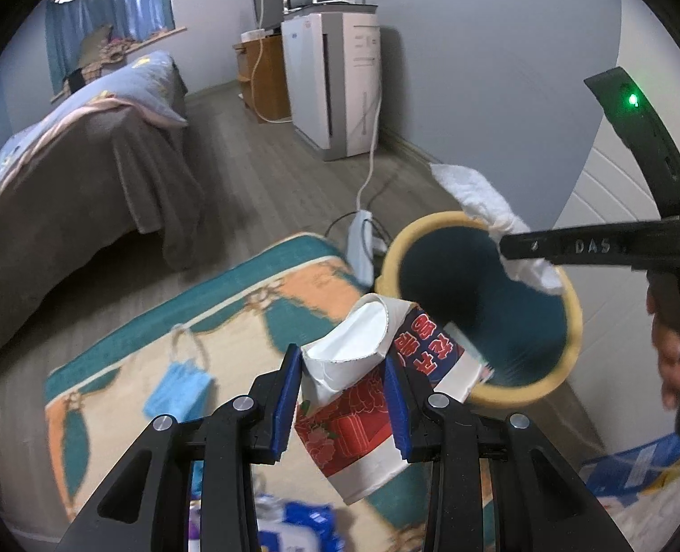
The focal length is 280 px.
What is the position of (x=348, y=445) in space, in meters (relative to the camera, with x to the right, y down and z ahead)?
(0.004, 0.076, 0.107)

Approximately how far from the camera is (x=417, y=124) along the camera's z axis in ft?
2.703

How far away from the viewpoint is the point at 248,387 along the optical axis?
0.249 metres

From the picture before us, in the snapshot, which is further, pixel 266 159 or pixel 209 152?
pixel 209 152

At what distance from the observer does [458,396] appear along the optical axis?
0.122m

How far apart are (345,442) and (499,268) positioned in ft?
1.215

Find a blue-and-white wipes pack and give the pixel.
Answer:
(297, 537)

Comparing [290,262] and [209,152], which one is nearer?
[290,262]

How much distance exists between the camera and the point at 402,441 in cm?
6.7

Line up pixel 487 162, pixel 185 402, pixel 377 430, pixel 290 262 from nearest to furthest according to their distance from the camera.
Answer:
pixel 377 430 < pixel 185 402 < pixel 290 262 < pixel 487 162

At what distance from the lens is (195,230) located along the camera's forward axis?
2.378 feet

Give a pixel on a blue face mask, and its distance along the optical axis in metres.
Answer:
(181,382), 0.231 metres

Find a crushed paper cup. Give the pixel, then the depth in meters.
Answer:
(364,415), 0.114 meters

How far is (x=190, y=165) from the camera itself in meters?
1.062

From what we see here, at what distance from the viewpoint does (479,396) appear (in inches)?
7.79

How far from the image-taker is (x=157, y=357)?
0.861 feet

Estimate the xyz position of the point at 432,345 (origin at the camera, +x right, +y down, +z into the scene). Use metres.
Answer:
(0.047, 0.035, 0.131)

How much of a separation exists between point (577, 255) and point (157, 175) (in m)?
0.719

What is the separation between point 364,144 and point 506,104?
0.586 metres

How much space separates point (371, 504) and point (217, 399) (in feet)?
0.588
